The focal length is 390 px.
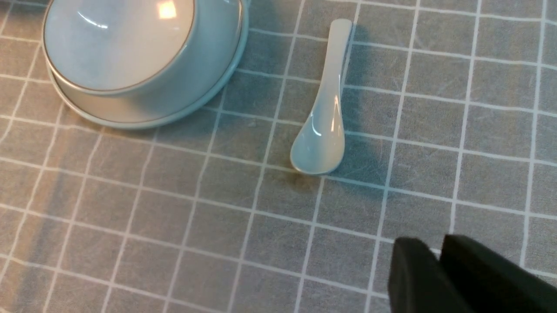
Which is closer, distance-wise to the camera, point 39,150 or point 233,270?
point 233,270

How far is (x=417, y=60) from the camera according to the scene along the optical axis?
0.326 m

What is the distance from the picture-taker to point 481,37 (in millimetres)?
324

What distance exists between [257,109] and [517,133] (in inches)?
8.00

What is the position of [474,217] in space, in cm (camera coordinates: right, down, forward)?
(13.8, 3.9, 29.0)

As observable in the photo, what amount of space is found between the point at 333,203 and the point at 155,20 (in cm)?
20.4

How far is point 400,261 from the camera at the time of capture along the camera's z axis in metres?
0.097

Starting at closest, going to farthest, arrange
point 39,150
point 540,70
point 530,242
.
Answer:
1. point 530,242
2. point 540,70
3. point 39,150

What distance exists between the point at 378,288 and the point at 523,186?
0.428 feet

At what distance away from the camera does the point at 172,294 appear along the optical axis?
0.995ft

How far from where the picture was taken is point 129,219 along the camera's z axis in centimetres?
32.2

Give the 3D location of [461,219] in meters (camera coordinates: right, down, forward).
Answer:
(0.128, 0.041, 0.291)

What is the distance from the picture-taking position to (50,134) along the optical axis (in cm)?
35.1

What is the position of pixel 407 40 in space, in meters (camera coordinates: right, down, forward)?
(0.101, -0.104, 0.332)

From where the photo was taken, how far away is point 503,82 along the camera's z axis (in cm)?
31.3

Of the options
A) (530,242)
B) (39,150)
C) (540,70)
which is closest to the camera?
(530,242)

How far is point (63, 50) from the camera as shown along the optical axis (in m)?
0.317

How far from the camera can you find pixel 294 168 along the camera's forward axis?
1.036 feet

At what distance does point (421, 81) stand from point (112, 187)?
269 mm

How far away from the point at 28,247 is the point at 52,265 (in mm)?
28

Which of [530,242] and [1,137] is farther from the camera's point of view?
[1,137]

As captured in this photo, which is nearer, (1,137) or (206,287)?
(206,287)

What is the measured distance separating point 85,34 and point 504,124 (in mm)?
341
